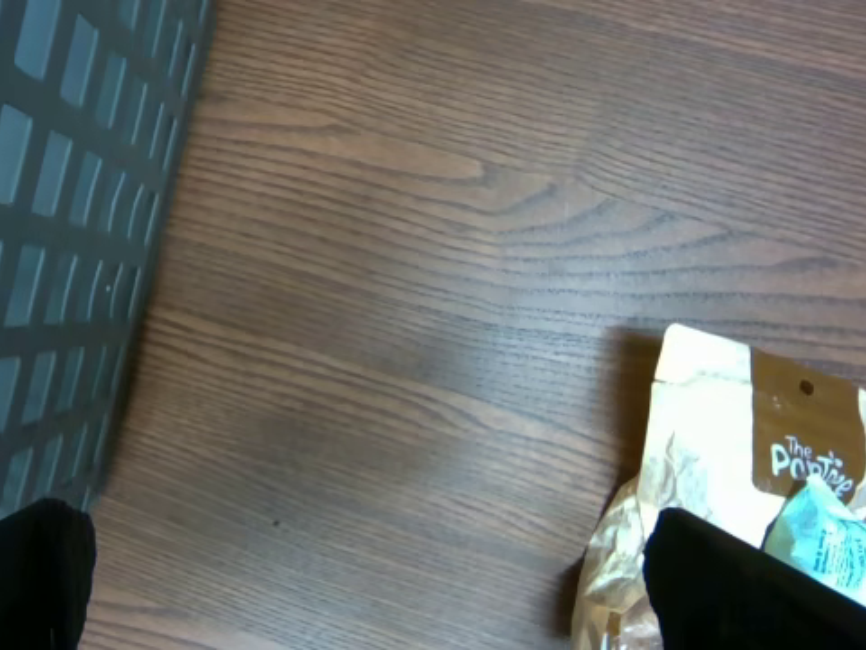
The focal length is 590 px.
relative position of the packet at pixel x=839, y=549 wrt fingertips in gripper coords
Report lengths in inches. Digits only. Positive means right and down and forward.
Answer: (8, 4, 4)
